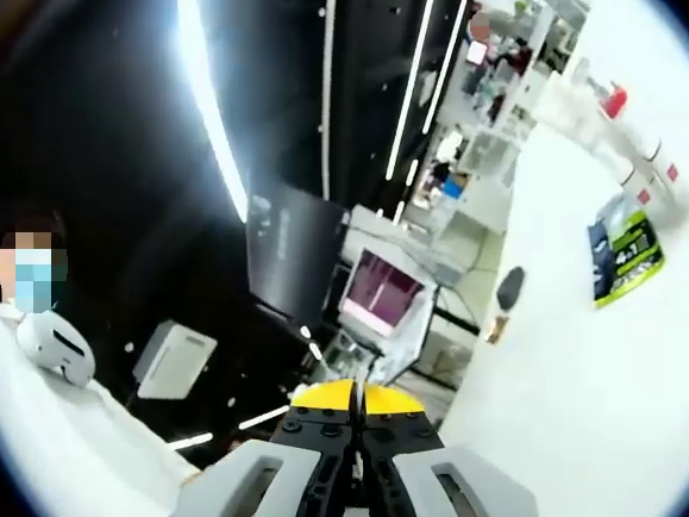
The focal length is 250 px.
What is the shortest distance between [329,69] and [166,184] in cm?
217.2

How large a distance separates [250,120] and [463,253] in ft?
10.374

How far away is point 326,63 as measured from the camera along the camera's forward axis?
7.553 ft

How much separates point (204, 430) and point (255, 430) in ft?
3.769

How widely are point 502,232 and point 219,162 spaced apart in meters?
2.998

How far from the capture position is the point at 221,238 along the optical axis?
254.9 cm

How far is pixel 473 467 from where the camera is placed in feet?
0.139

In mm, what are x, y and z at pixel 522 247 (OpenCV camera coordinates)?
(426, -31, 495)

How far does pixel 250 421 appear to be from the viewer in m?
4.077

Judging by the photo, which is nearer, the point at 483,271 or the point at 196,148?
the point at 196,148

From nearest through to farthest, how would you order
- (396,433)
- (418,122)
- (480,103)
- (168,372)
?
(396,433) → (168,372) → (480,103) → (418,122)

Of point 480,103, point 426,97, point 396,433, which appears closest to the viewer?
point 396,433

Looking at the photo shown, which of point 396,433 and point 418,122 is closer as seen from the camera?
point 396,433

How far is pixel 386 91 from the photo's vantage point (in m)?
3.618

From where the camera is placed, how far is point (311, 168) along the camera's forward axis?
3363 mm

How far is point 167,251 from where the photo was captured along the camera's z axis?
6.453 feet

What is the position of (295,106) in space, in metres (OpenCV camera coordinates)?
(-0.569, -1.730, 2.466)

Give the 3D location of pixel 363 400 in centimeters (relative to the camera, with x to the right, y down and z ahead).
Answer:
(0.7, 5.7, 9.0)

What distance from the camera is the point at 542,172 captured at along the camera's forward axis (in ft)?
1.724

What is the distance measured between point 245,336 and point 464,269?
3.454 metres

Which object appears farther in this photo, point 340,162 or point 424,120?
point 424,120

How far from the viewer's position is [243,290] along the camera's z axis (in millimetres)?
3217

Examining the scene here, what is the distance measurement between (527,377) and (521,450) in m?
0.116
